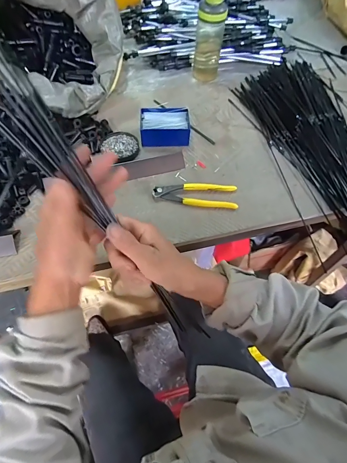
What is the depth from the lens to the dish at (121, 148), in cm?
61.5
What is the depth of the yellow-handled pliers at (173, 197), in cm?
54.0
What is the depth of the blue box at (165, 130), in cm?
62.5
